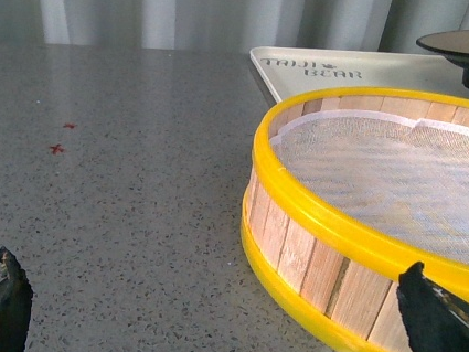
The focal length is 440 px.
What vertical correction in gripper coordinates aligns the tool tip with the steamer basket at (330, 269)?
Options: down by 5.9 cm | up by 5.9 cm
down by 5.9 cm
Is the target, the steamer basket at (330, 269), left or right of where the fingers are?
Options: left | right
right
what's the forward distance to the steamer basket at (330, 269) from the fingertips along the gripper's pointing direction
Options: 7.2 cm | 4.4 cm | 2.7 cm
7.2 cm
